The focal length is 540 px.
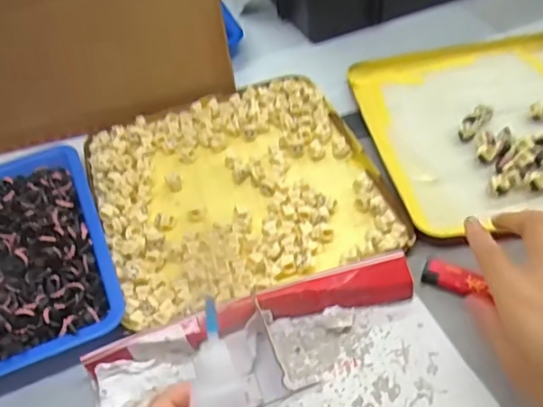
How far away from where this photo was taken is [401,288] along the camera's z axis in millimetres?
396

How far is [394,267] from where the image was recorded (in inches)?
15.62

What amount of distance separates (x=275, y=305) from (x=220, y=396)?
13.6 centimetres

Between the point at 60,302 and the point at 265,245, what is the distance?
0.160m

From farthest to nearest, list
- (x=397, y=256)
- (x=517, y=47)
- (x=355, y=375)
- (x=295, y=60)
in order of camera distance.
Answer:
(x=295, y=60)
(x=517, y=47)
(x=397, y=256)
(x=355, y=375)

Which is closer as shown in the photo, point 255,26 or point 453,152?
point 453,152

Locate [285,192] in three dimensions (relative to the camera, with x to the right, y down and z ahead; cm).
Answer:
(1.2, -1.0, 46.4)

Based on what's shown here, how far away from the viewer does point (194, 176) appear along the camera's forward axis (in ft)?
1.620

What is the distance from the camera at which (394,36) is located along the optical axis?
65.7 centimetres

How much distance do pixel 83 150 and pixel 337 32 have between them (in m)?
0.326

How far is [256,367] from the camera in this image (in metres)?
0.364

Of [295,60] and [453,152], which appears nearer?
[453,152]

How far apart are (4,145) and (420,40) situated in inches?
19.36

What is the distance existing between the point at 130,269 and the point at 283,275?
11.8 centimetres

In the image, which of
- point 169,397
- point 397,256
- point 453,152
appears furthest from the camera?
point 453,152

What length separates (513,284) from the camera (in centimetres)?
31.2

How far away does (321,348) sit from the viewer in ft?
1.241

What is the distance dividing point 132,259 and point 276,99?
0.225m

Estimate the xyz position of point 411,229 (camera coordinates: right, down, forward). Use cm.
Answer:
(11.1, 2.0, 43.3)

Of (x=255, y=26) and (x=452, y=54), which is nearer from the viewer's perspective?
(x=452, y=54)

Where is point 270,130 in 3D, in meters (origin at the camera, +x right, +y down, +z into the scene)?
(-0.001, -0.073, 0.532)

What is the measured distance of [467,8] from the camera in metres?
0.667

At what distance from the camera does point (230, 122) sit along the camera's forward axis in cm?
52.8
